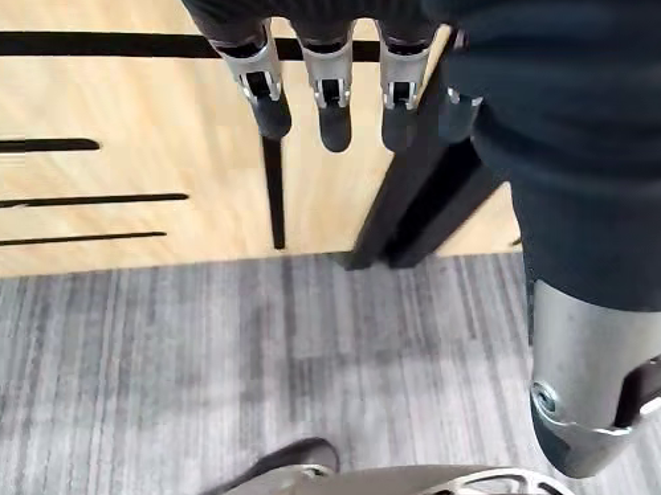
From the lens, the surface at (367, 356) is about seventy-five centimetres away.
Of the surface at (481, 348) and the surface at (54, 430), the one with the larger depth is the surface at (481, 348).
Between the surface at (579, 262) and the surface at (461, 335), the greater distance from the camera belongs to the surface at (461, 335).
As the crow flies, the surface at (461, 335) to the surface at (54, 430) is sixty-nine centimetres.
